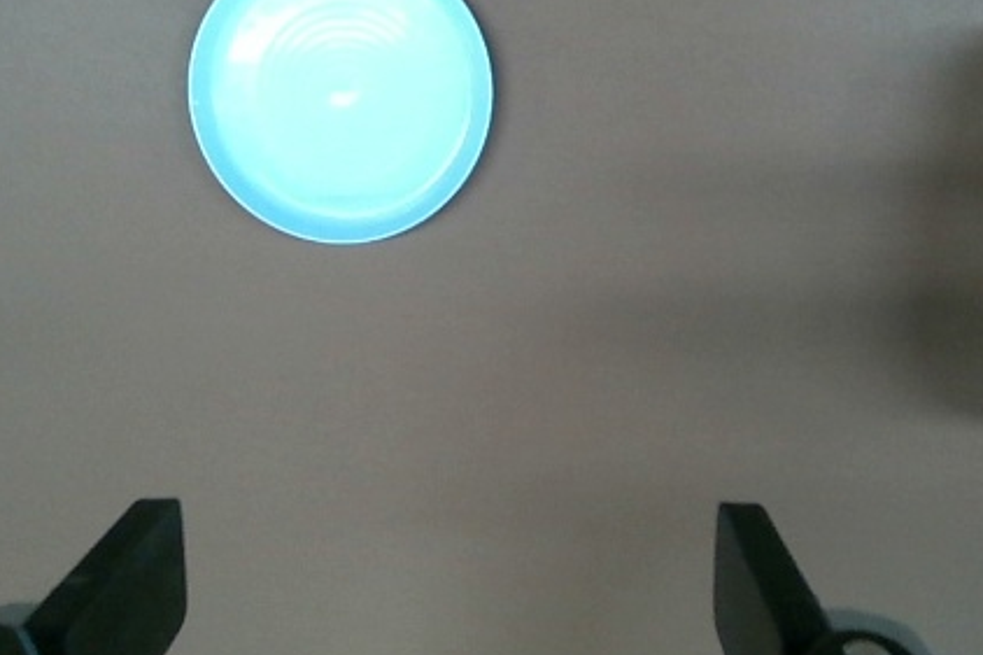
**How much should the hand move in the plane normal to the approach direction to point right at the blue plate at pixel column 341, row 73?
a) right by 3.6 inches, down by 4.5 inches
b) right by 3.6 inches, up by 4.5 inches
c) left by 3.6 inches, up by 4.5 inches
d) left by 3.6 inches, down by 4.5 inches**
c) left by 3.6 inches, up by 4.5 inches

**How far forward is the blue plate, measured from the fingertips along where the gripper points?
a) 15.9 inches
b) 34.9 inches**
a) 15.9 inches

